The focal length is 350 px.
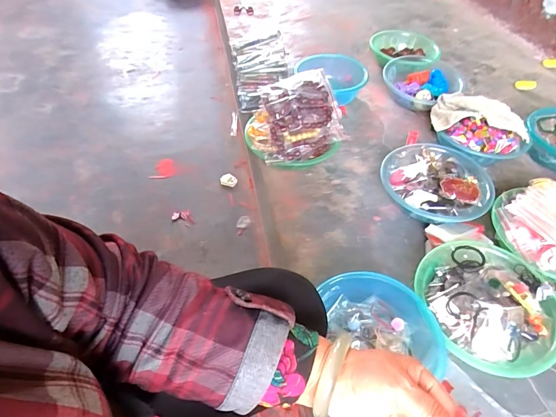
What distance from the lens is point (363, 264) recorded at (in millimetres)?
716

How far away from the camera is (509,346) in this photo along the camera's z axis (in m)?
0.560

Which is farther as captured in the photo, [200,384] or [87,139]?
[87,139]

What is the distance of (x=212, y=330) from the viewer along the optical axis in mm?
305

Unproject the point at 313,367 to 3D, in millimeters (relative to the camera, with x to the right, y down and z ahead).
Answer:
(30, 136, 302)

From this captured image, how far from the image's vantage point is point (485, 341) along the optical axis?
0.576m

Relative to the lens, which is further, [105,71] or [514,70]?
[105,71]

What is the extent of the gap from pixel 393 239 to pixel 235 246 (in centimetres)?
42.3

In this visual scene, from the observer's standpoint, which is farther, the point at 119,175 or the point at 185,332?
the point at 119,175

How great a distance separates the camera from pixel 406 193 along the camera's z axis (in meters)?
0.777

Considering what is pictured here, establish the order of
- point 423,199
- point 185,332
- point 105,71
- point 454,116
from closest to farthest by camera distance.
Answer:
point 185,332 < point 423,199 < point 454,116 < point 105,71

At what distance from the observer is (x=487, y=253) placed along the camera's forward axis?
679 mm

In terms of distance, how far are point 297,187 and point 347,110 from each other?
0.339m

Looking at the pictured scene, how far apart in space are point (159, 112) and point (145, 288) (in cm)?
119.1

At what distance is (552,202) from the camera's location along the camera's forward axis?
675mm

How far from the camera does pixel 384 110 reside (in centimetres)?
104.4

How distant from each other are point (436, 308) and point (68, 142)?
4.151ft

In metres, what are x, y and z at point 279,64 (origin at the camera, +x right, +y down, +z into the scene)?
(0.004, -0.433, 1.066)

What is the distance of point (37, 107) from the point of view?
1.326m

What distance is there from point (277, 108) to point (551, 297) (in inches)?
24.98

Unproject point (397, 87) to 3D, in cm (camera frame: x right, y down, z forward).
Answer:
(35.7, -36.1, 105.7)

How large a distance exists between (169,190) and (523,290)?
0.907m

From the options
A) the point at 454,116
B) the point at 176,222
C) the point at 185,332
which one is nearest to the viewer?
the point at 185,332
